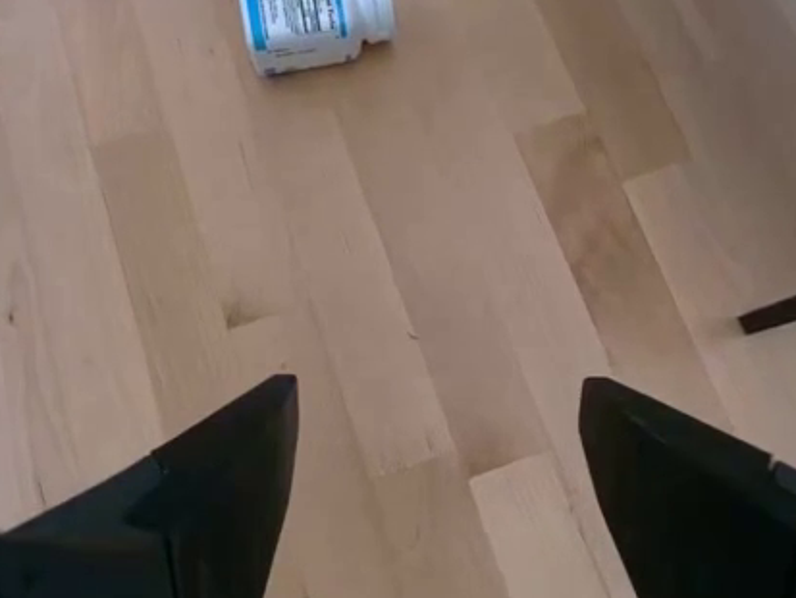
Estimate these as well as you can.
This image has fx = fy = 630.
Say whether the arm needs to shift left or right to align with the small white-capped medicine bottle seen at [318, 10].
Left, as far as I can tell.

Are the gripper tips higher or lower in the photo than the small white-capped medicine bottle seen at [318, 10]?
The gripper tips are lower in the photo.

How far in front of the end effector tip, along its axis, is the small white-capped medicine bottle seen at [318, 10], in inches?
10.9 in from the fingertips.

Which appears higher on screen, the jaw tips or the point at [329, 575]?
In the 2D image, the jaw tips appear higher than the point at [329, 575].

